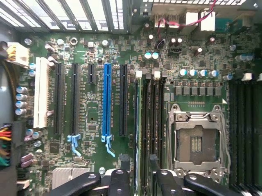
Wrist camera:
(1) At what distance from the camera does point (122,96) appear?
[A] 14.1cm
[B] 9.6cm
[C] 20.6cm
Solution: C
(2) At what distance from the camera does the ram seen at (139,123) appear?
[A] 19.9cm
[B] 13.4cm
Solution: A
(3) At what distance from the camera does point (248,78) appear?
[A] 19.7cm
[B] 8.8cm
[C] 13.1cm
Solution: A
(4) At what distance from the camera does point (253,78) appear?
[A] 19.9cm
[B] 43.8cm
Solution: A
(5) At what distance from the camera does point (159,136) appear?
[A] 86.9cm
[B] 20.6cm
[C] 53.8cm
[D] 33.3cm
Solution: B
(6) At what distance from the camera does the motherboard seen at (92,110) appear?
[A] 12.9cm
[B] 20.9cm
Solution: B
